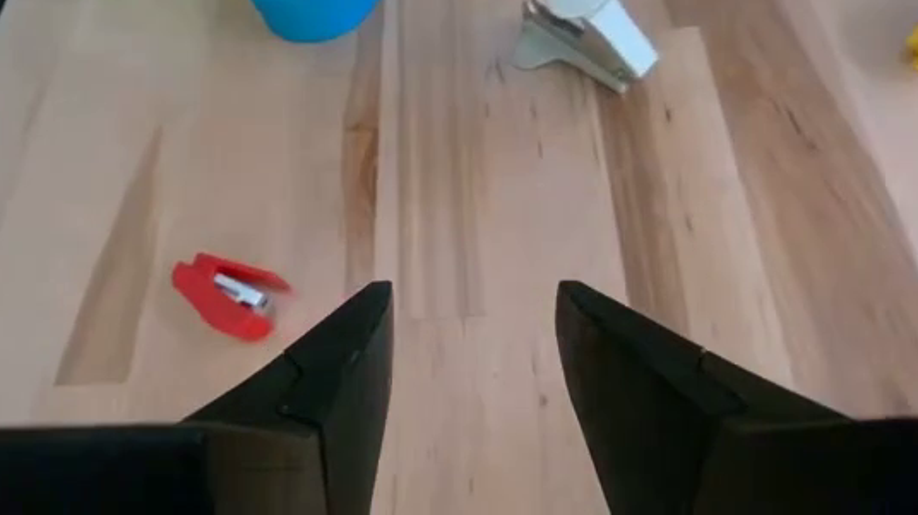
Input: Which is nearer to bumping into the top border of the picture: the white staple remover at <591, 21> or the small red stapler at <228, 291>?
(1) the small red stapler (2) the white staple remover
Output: (2)
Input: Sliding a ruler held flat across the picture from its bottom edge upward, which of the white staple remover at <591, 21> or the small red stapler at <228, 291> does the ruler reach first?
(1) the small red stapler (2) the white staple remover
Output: (1)
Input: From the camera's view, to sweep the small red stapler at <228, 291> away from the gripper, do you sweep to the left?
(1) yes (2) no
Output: (1)
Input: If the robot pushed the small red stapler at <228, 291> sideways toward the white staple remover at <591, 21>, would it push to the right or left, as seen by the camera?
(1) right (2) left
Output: (1)
